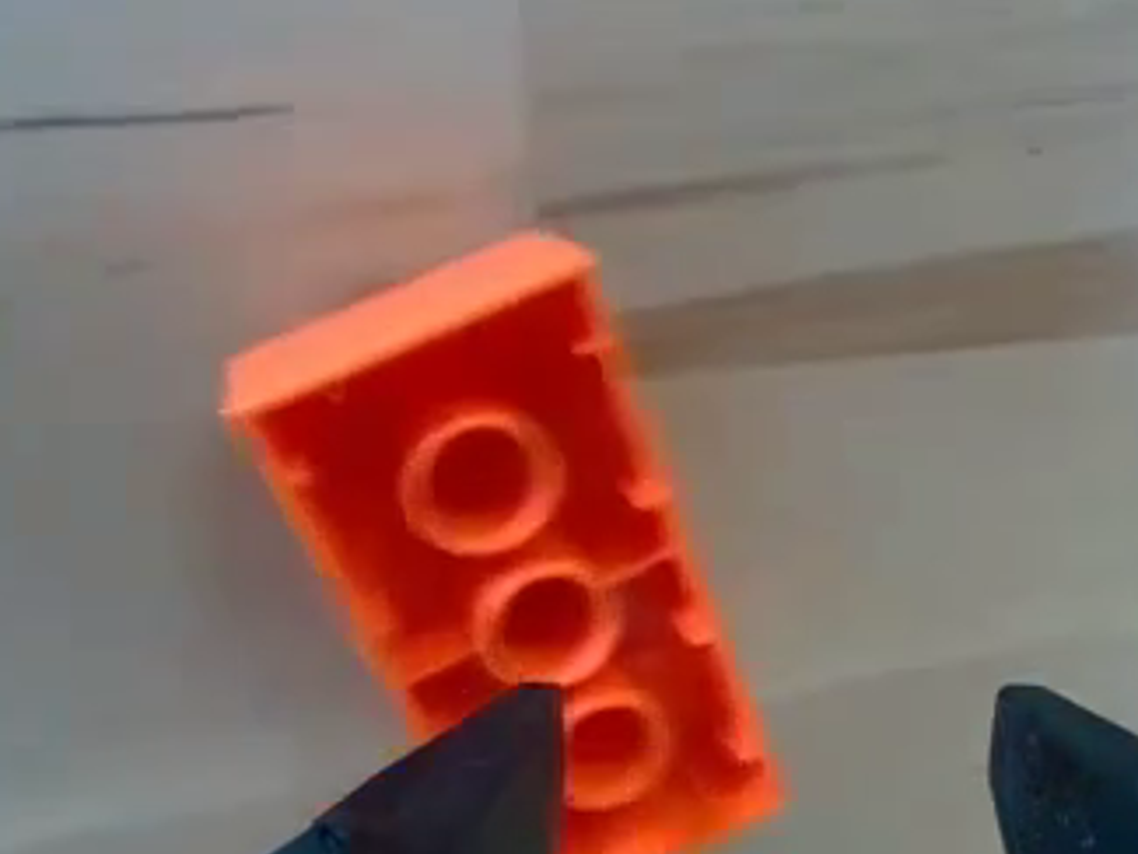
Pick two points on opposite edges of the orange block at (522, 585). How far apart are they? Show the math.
Actual size: about 3.1 cm
Edges: (369, 651), (675, 520)
Size in pixels = sqrt((675 - 369)^2 + (651 - 520)^2) = 333 px
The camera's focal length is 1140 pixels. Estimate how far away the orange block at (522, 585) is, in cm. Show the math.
Depth = focal length * actual size / size in pixels = 1140 * 3.1 / 333 = 10.6 cm
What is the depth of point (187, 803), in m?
0.12
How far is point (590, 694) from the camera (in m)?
0.11
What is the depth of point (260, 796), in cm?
12.8
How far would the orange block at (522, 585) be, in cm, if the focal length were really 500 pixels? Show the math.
Depth = focal length * actual size / size in pixels = 500 * 3.1 / 333 = 4.7 cm
